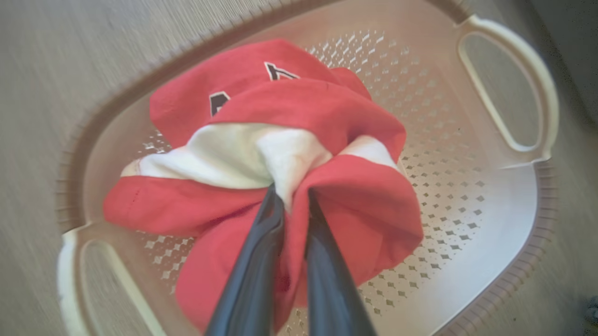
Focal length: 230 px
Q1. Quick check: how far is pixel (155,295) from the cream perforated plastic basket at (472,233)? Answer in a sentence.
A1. distance from pixel (155,295) to the cream perforated plastic basket at (472,233) is roughly 25.6 centimeters

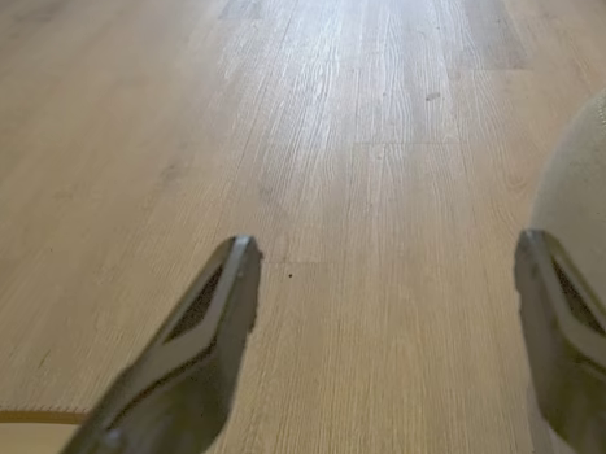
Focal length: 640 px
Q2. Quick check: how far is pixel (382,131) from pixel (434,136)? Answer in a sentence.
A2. distance from pixel (382,131) to pixel (434,136) is roughly 9.1 centimeters

